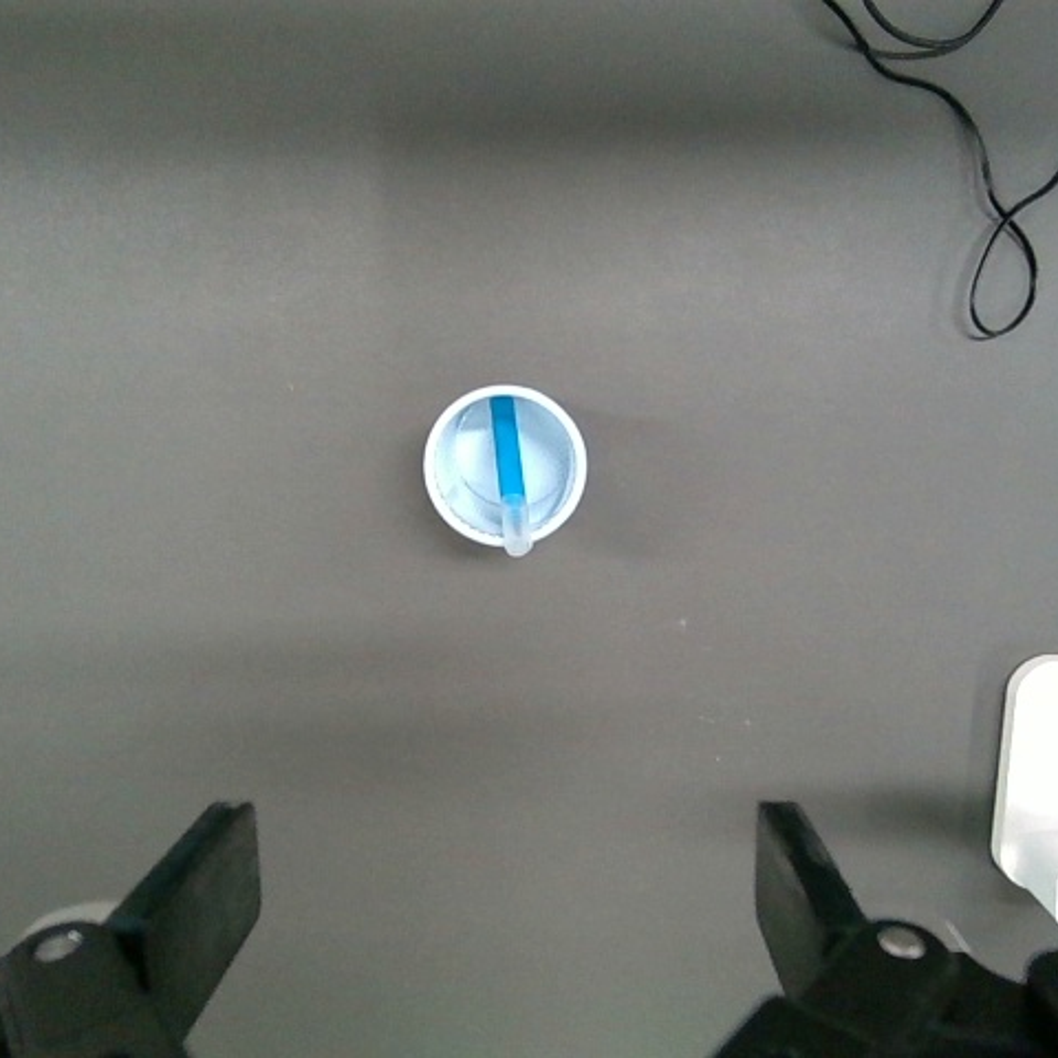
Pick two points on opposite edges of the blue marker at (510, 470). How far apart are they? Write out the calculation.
Actual size ≈ 9.9 cm
Edge pixels: (503, 396), (519, 556)
Size in the image = √((519 − 503)² + (556 − 396)²) = 161 px
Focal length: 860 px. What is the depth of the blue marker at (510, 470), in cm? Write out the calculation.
Distance from the camera = focal length × actual size ÷ size in the image = 860 × 9.9 ÷ 161 = 52.9 cm
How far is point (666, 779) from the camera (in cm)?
61.1
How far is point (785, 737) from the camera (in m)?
0.603
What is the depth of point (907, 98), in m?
0.532
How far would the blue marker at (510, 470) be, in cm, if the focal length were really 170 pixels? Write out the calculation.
Distance from the camera = focal length × actual size ÷ size in the image = 170 × 9.9 ÷ 161 = 10.5 cm
